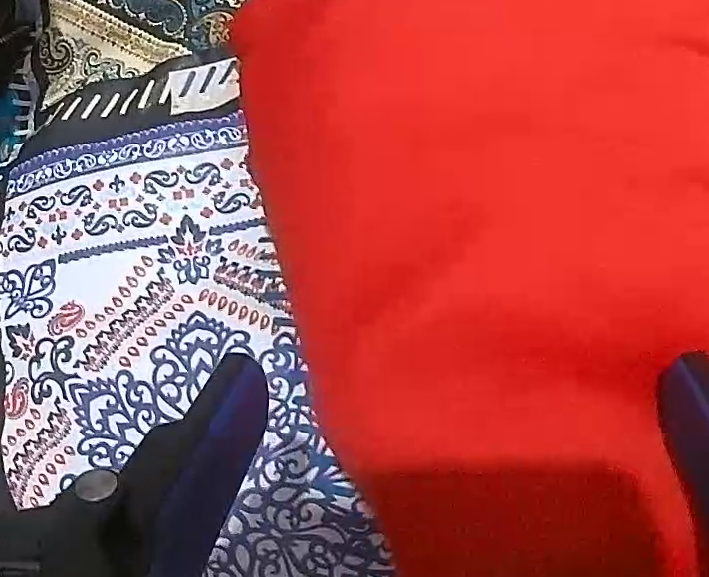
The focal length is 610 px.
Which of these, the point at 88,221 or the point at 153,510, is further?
the point at 88,221

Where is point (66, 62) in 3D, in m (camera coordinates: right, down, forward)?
(-0.156, -0.110, 0.280)

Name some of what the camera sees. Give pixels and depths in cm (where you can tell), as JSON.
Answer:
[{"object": "large red garment", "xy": [565, 208]}, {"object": "patterned bed cover", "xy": [146, 318], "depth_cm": 21.5}]

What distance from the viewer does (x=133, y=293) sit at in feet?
0.718

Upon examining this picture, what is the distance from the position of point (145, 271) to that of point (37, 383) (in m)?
0.061

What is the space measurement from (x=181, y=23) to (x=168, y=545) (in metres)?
0.256

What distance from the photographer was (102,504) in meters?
0.078

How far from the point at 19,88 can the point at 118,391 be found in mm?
187

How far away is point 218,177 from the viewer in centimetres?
24.3

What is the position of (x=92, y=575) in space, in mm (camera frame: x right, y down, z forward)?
(-34, 36, 66)

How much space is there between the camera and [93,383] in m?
0.204

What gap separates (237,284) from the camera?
0.223 m

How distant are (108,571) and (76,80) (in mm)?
273

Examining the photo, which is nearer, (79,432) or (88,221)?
(79,432)

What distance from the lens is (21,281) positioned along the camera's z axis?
8.79 inches

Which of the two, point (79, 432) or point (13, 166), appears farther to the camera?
point (13, 166)

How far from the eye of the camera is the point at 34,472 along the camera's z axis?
191 mm

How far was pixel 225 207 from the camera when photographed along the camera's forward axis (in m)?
0.237
